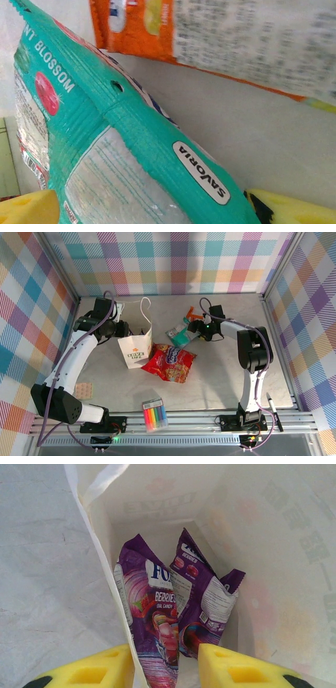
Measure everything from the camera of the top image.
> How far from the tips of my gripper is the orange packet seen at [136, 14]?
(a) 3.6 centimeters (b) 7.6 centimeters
b
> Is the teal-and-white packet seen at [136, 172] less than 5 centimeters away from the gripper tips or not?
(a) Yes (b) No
a
